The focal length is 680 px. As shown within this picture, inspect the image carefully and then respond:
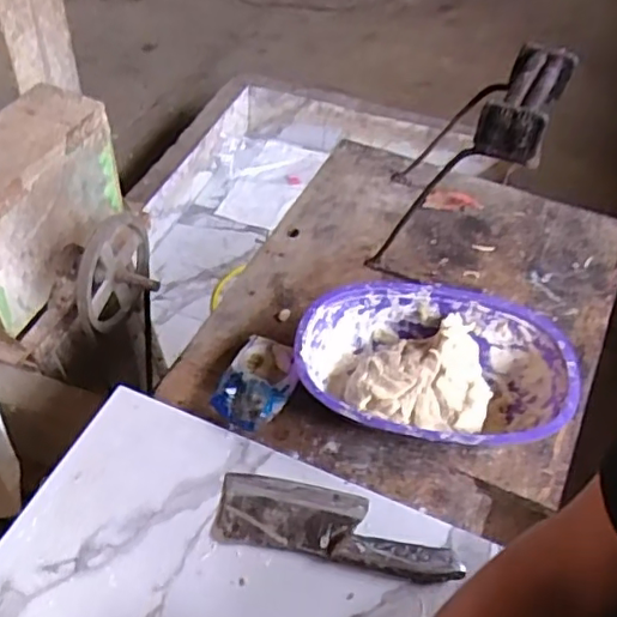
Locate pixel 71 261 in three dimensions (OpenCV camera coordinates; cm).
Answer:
(-40.7, -8.0, 114.8)

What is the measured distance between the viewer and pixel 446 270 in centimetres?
98.4

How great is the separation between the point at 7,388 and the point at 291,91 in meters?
1.760

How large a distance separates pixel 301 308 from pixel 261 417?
0.202m

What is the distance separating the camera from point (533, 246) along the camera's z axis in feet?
3.336

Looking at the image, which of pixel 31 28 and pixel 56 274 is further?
pixel 31 28

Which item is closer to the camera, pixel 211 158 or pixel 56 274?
pixel 56 274

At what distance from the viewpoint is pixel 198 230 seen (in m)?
2.352

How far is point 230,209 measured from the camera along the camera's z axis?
243.5 centimetres

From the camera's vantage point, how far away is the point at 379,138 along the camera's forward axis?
256.1 centimetres

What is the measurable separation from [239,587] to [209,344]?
33.2 centimetres

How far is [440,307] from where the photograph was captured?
858 mm

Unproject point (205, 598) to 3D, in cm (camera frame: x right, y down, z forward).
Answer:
(-10.0, 28.3, 62.9)

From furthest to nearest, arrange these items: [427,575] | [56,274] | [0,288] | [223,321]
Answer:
[56,274] → [0,288] → [223,321] → [427,575]

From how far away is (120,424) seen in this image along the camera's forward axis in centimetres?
75.7

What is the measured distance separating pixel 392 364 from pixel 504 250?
0.317 metres

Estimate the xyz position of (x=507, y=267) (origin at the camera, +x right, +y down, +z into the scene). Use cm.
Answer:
(27.9, -5.5, 99.4)

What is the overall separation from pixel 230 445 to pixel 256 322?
0.207 metres

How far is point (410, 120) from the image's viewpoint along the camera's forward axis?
7.958 ft

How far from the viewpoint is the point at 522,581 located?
1.326 ft

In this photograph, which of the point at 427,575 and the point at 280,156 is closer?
the point at 427,575

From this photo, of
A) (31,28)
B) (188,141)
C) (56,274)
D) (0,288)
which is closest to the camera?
(0,288)

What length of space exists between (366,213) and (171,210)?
1.346m
